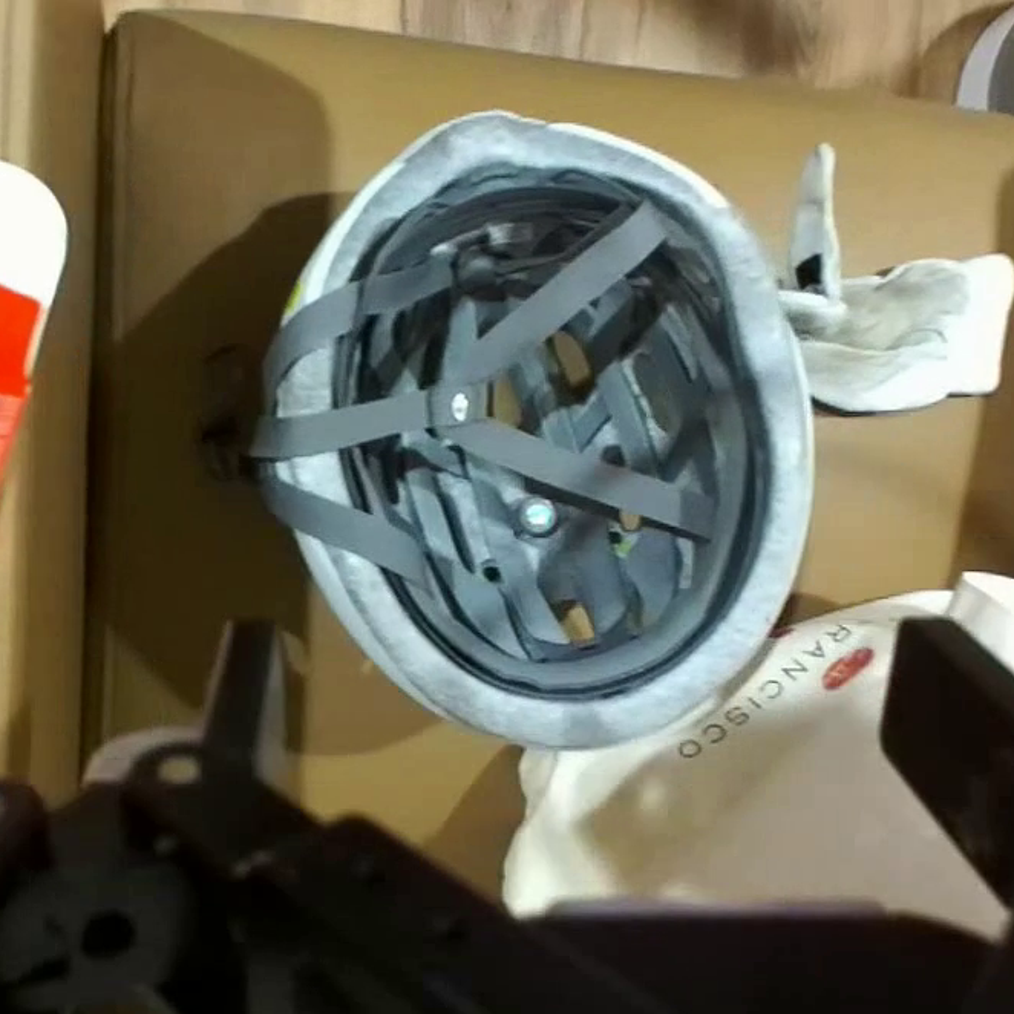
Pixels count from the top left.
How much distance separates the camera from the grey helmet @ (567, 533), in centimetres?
The camera is 50.8 cm from the grey helmet @ (567, 533).
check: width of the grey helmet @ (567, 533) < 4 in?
no
